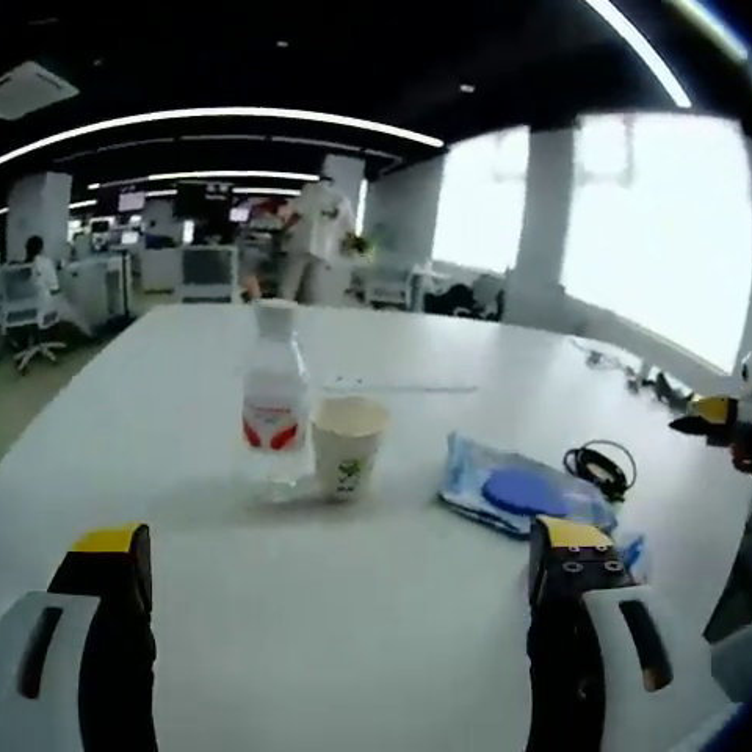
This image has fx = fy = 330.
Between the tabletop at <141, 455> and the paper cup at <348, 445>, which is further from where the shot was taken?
tabletop
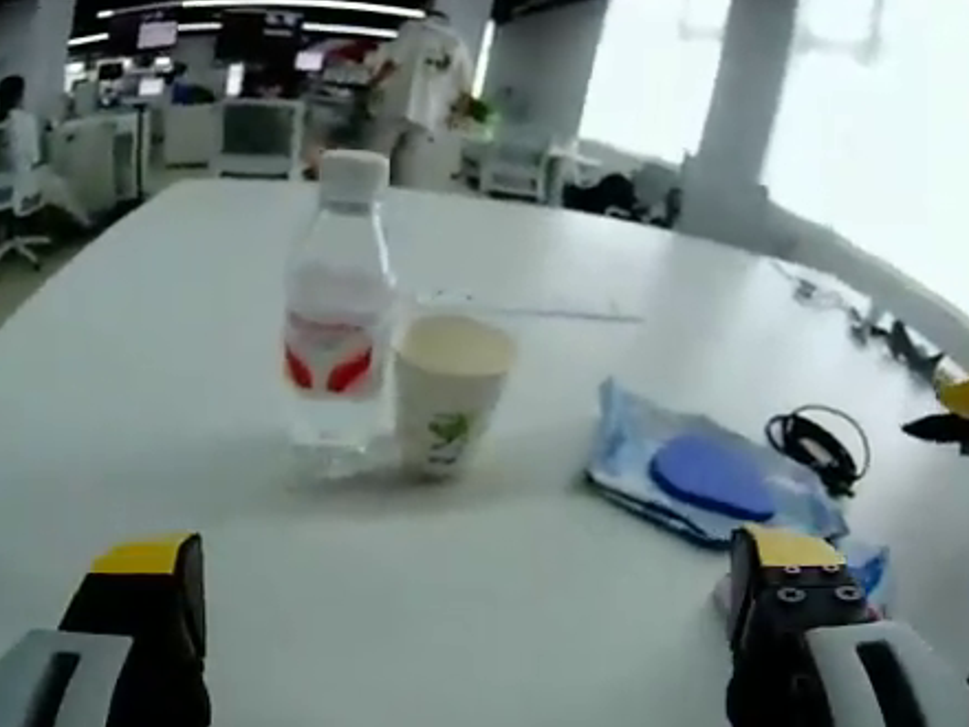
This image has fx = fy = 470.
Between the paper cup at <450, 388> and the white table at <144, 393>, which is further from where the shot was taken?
white table
